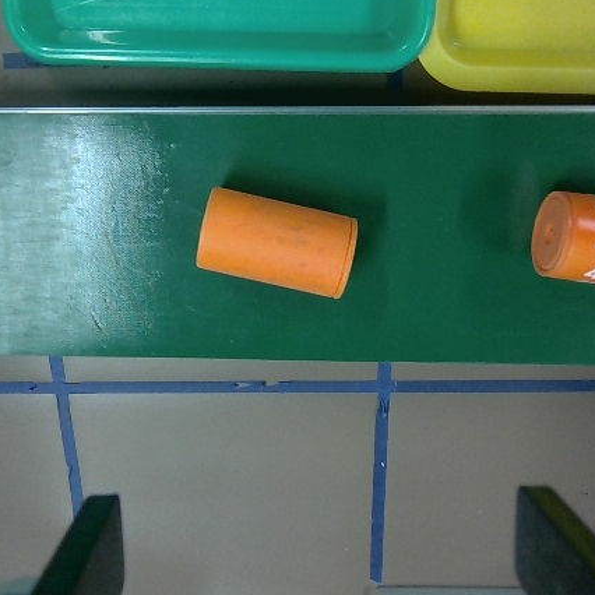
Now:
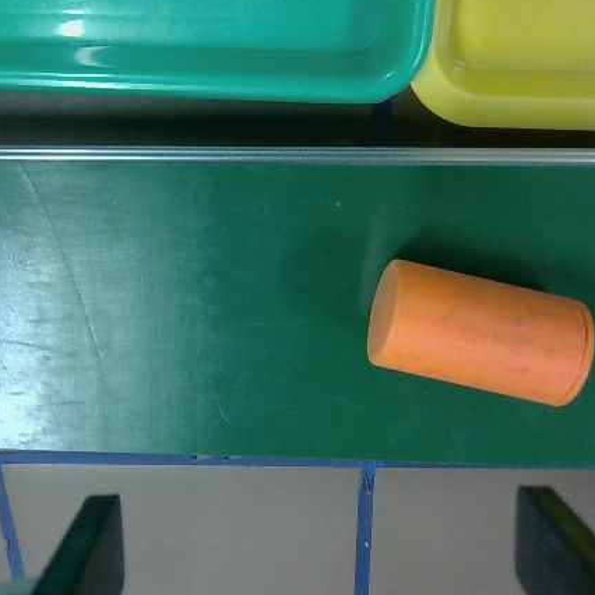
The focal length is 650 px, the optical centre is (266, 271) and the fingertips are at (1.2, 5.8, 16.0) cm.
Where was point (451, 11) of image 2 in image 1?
[449, 2]
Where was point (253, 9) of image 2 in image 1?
[294, 1]
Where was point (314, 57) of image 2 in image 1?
[341, 38]
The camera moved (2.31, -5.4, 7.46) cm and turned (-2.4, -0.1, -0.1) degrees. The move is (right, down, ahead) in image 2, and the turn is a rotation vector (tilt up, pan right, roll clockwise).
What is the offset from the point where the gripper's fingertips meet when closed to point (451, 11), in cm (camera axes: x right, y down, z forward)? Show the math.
Same point in image 1: (449, 2)
Lens distortion: small
Without the rotation = (449, 2) rotated by (2.4, 0.1, 0.1) degrees = (454, -30)
Shift in y = -30 - 11 = -41 px
Pixels from centre = -30 - 271 = -301 px
Depth = (focal length × move down - pixels from centre × move ahead) / shift = (650 × (-5.4) - (-301) × 7.46) / (-41) = (-3510 - (-2245.46)) / (-41) = -1264.54 / (-41) = 30.8 cm
Right of the camera = (x - centre x) × depth / focal length = (451 - 266) × 30.8 / 650 = 8.8 cm
Down from the camera = (y - centre y) × depth / focal length = (11 - 271) × 30.8 / 650 = -12.3 cm
Offset = (right, down, depth) - fingertips = (8.8, -12.3, 30.8) - (1.2, 5.8, 16.0) = (7.6, -18.1, 14.8) cm
Between the fingers? no
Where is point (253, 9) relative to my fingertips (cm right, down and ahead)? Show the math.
Same point in image 1: (294, 1)
Lens distortion: small
Without the rotation = (294, 1) rotated by (2.4, 0.1, 0.1) degrees = (296, -31)
Shift in x = 296 - 253 = 43 px
Pixels from centre = 296 - 266 = 30 px
Depth = (focal length × move right - pixels from centre × move ahead) / shift = (650 × 2.31 - 30 × 7.46) / 43 = (1501.5 - 223.8) / 43 = 1277.7 / 43 = 29.7 cm
Right of the camera = (x - centre x) × depth / focal length = (253 - 266) × 29.7 / 650 = -0.6 cm
Down from the camera = (y - centre y) × depth / focal length = (9 - 271) × 29.7 / 650 = -12.0 cm
Offset = (right, down, depth) - fingertips = (-0.6, -12.0, 29.7) - (1.2, 5.8, 16.0) = (-1.8, -17.8, 13.7) cm
Between the fingers? no
